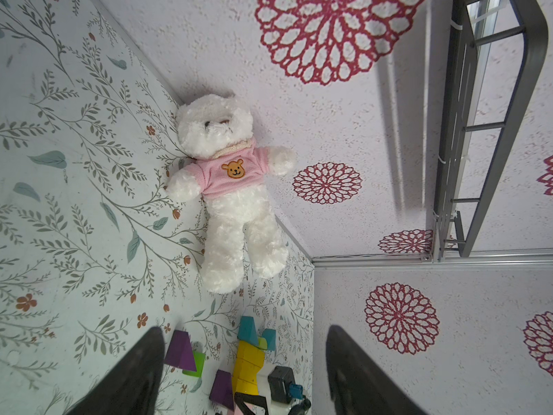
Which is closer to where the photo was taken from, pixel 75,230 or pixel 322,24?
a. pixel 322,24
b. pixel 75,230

b

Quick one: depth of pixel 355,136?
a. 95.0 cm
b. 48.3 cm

b

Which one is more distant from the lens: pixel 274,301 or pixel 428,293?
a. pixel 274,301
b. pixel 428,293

b

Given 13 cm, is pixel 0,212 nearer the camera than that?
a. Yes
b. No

b

